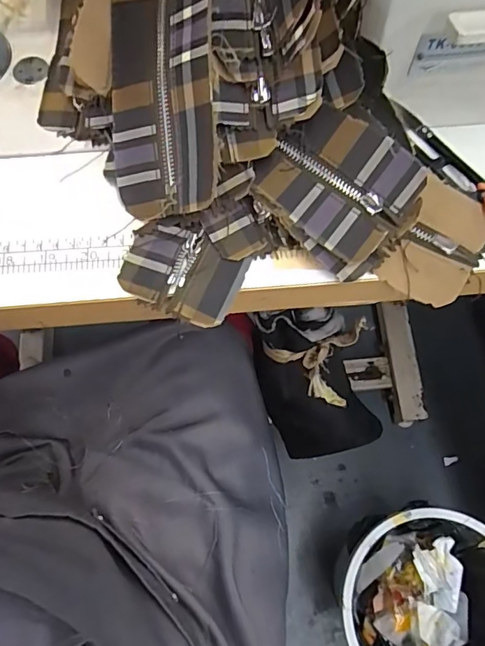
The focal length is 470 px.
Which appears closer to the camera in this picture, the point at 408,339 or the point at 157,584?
the point at 157,584

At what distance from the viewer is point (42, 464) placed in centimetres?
46.1

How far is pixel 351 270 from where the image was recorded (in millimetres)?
276

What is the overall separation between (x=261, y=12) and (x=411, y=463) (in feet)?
2.935

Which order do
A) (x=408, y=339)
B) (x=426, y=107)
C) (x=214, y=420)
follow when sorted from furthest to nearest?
(x=408, y=339), (x=214, y=420), (x=426, y=107)

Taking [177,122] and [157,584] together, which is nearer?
[177,122]

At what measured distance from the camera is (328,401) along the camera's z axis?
46.6 cm

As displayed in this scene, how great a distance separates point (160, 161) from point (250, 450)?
0.930 ft

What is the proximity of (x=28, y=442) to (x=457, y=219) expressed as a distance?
1.353ft

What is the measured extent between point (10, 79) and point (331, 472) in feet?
2.781

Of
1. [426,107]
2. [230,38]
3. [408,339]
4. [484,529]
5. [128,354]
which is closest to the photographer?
[230,38]

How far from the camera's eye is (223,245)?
28.6 cm

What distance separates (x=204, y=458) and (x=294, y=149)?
0.265 meters

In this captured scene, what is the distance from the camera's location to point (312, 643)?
84.3cm

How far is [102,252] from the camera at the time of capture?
0.290 meters

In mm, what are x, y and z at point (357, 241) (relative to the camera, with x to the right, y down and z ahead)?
(66, -46, 272)

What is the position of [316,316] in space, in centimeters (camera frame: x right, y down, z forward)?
(6.9, -0.6, 44.2)

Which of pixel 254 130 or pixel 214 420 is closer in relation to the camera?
pixel 254 130

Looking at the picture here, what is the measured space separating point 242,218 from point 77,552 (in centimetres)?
25.1

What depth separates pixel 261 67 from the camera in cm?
27.4

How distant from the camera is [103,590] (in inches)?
11.82

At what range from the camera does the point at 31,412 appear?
1.541 ft

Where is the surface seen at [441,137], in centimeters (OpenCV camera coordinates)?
(12.8, -11.9, 31.1)
